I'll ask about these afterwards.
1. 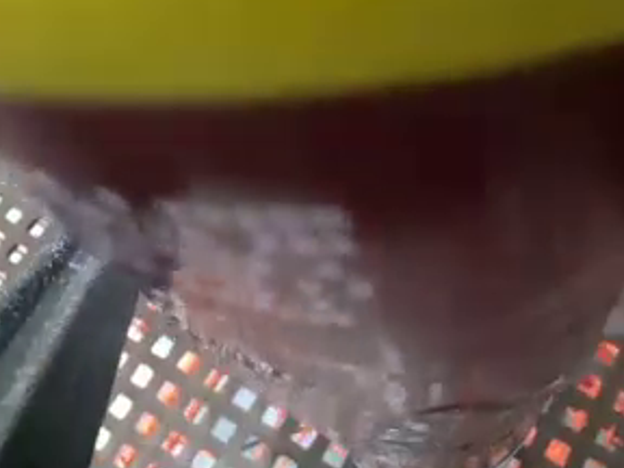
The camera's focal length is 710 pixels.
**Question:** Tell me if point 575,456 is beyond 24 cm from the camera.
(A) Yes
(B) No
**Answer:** B

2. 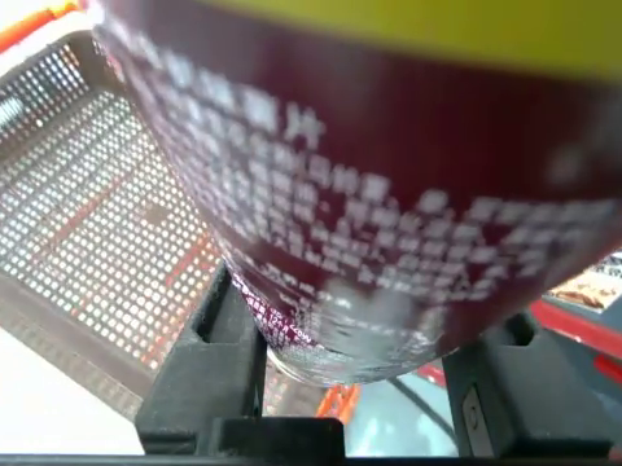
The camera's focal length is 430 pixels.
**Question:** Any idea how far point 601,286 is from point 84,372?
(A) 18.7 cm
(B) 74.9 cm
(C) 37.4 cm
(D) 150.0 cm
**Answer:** B

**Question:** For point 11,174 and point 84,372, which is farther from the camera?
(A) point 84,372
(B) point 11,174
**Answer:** B

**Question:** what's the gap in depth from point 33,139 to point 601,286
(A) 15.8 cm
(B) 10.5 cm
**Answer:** A

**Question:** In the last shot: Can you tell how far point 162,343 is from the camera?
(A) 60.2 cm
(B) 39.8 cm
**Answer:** B

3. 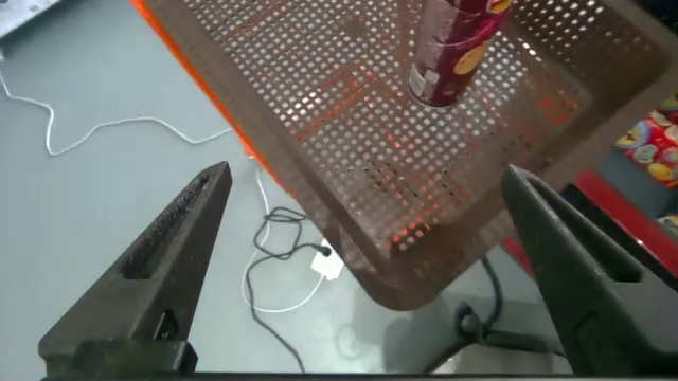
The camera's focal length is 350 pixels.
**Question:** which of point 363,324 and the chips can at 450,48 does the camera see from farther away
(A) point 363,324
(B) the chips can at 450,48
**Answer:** A

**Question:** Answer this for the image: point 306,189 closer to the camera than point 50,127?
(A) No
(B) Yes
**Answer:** B

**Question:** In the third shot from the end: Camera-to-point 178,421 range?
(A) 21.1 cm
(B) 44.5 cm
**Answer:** A

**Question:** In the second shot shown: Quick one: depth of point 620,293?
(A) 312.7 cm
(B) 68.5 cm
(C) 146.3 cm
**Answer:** B

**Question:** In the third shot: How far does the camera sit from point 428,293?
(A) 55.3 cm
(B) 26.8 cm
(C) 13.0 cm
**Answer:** B

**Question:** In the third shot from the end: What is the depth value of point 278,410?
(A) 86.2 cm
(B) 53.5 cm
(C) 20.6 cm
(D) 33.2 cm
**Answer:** C

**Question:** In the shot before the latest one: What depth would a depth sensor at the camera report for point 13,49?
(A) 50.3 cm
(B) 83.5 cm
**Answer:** A

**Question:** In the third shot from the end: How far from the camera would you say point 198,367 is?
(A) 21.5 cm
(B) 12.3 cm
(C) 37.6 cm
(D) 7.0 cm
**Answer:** A

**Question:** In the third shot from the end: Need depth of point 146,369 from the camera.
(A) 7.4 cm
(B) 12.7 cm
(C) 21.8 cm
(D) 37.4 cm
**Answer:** C

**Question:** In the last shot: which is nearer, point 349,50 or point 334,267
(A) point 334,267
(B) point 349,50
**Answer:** B

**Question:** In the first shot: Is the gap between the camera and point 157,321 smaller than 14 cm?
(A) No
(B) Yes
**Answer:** A

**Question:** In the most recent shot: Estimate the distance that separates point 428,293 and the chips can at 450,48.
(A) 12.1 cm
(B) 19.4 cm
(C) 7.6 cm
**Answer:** B

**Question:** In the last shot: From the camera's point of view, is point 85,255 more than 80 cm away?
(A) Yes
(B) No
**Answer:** A

